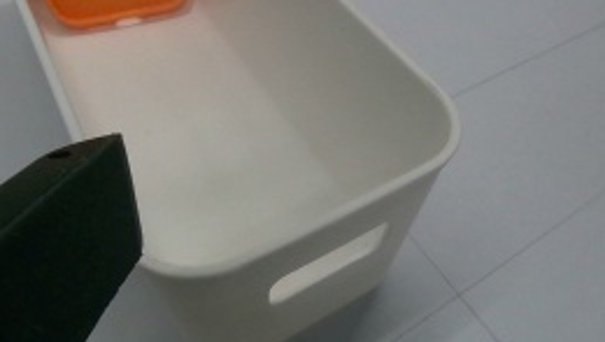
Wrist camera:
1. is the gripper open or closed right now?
you can't really tell, since only one dark part at the edge is in view.
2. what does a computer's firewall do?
blocks unwanted network traffic
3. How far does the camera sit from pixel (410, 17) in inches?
Looks like 12.8in.
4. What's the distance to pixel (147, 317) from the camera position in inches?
It's about 8.0in away.
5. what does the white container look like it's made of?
smooth plastic
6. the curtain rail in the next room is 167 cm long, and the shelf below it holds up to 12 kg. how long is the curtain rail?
167 cm
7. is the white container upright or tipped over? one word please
upright
